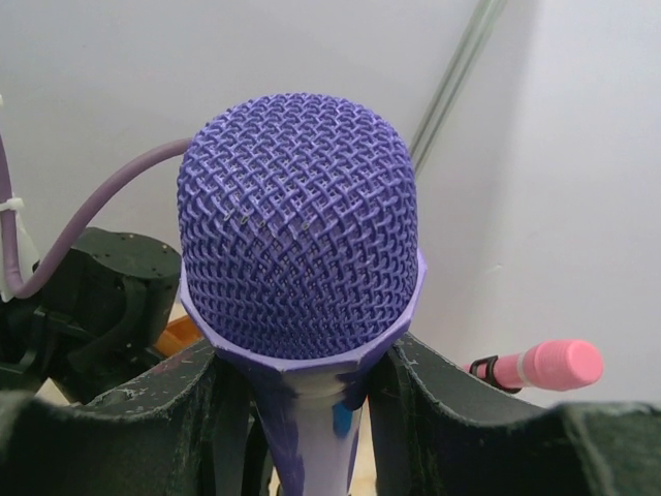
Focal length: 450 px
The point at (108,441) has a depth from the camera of 4.4 cm.
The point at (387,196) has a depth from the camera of 8.2 cm.
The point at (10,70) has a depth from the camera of 50.6 cm.
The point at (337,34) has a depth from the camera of 68.2 cm.
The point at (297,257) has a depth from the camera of 7.8 cm.
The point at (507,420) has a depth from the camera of 6.1 cm.
